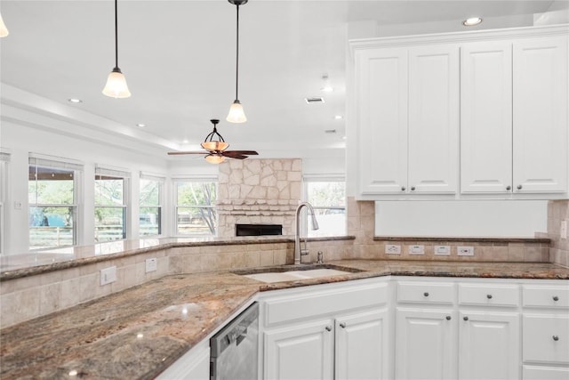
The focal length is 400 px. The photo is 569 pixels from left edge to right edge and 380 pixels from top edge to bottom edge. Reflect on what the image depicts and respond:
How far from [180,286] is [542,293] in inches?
84.1

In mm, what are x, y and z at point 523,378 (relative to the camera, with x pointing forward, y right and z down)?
(2416, 1455, 1149)

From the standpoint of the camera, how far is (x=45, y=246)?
5629mm

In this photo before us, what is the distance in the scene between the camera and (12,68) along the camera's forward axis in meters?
3.98

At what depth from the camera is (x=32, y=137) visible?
536cm

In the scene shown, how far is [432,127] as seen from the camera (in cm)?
279

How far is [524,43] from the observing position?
8.88 feet

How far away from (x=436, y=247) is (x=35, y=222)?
17.0 feet

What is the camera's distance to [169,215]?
9.15 m

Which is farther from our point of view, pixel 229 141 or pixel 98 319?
pixel 229 141

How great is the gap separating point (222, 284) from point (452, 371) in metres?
1.55

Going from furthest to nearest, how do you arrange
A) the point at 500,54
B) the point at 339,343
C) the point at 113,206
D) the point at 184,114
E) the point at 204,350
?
the point at 113,206
the point at 184,114
the point at 500,54
the point at 339,343
the point at 204,350

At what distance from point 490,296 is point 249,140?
609cm

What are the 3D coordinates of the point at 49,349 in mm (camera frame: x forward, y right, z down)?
(1160, -688, 466)

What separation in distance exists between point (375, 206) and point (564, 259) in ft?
4.35

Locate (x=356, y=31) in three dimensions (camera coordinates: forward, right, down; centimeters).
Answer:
(309, 56, -123)

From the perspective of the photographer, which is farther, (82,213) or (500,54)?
(82,213)

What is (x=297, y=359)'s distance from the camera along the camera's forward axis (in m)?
2.13

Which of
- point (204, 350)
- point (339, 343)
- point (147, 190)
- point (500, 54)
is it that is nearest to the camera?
point (204, 350)

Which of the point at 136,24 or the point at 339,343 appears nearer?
the point at 339,343

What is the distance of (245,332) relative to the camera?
5.90ft

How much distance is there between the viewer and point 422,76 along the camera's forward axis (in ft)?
9.21

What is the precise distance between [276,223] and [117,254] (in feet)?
20.7
